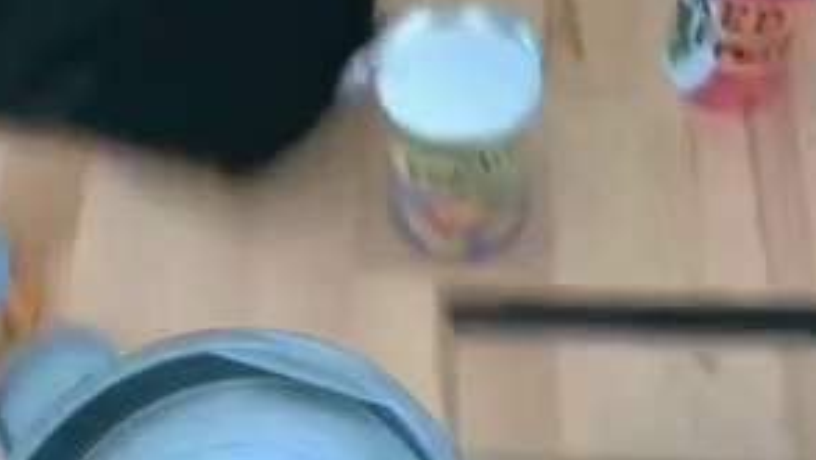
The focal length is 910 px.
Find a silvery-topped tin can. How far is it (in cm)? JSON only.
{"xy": [455, 57], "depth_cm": 35.0}
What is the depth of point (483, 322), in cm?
22.0
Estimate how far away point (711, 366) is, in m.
0.393
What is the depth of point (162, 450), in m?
0.124
